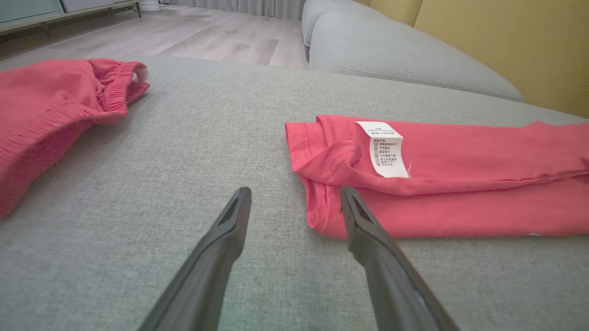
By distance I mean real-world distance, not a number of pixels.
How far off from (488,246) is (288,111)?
0.645 ft

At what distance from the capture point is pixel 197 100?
0.233m

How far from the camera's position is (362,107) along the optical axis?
255 mm

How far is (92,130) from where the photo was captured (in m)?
0.182

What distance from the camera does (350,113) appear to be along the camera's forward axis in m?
0.241

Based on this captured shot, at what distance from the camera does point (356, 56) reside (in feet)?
1.915

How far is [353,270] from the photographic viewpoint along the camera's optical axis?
125 millimetres

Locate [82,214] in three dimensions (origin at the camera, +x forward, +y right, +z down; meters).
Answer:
(0.132, -0.129, 0.023)

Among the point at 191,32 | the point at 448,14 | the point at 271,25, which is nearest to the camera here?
the point at 448,14

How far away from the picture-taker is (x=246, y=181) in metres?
0.160

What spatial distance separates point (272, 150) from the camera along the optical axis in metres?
0.185

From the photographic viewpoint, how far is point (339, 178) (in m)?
0.138

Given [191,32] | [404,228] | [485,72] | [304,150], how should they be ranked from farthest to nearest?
[191,32] > [485,72] > [304,150] > [404,228]

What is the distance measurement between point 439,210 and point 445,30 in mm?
1291

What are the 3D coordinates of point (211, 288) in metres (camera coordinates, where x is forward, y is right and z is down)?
(0.063, -0.024, 0.032)

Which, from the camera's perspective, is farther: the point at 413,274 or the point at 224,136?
the point at 224,136

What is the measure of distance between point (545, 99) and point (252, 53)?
1625 millimetres

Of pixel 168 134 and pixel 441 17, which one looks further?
pixel 441 17

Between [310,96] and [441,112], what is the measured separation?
15.9 centimetres

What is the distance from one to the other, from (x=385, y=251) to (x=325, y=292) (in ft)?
0.196

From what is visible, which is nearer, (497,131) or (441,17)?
(497,131)

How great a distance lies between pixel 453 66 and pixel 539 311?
667 millimetres

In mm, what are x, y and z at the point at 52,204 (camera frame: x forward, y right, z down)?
(133, -151, 18)
